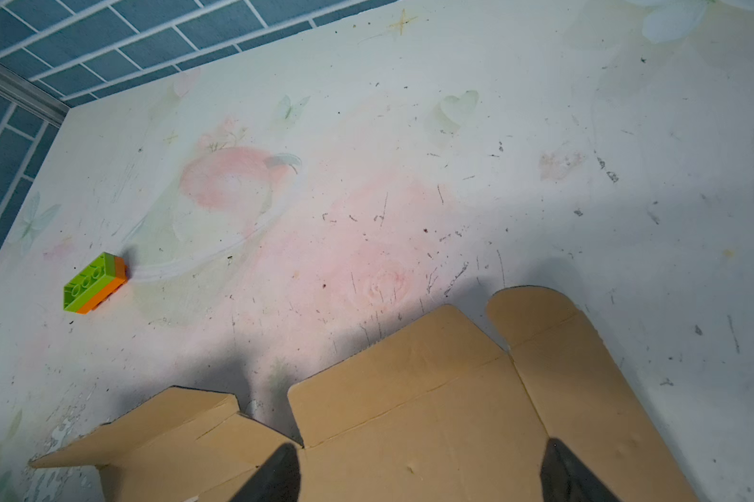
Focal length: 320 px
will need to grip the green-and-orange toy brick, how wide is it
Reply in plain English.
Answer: My estimate is 4.2 centimetres.
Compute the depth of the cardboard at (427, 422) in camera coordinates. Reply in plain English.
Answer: The camera is 20.9 centimetres from the cardboard at (427, 422).
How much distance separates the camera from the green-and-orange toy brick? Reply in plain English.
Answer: Close to 34.6 centimetres.
